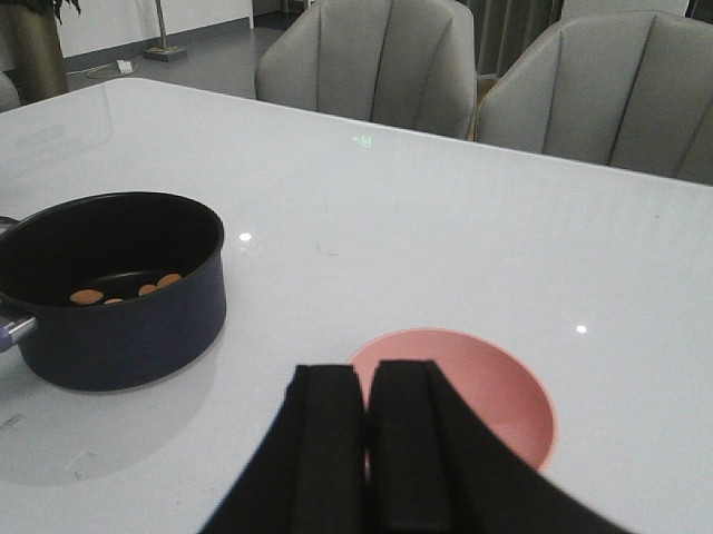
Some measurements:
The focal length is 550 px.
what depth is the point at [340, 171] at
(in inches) 29.8 in.
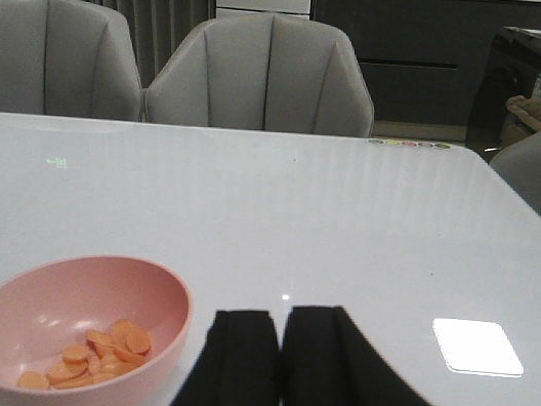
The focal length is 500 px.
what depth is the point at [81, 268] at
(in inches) 14.3 in.
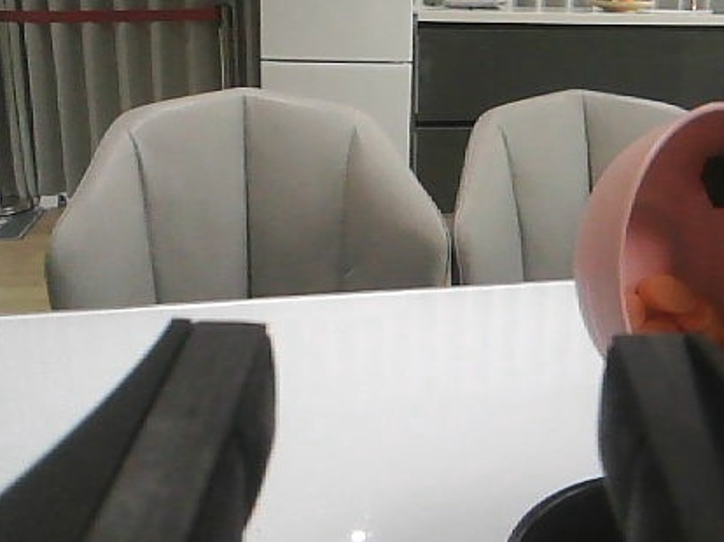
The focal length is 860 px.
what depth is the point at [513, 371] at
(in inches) 29.2 in.
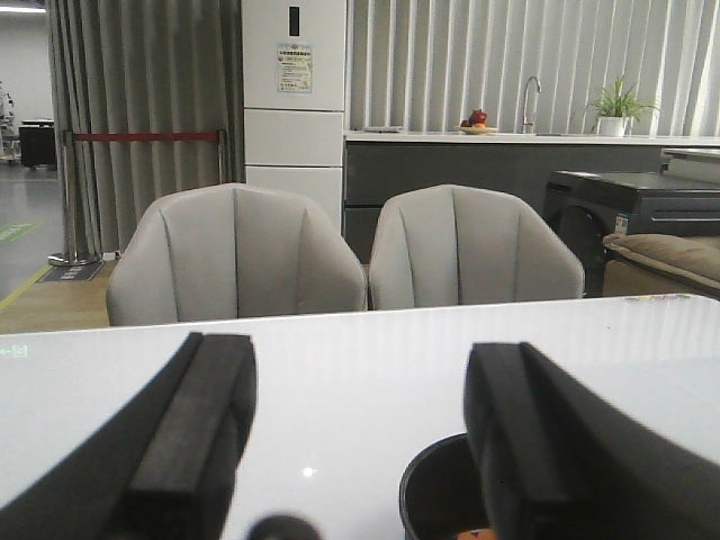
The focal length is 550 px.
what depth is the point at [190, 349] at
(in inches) 4.2 in.
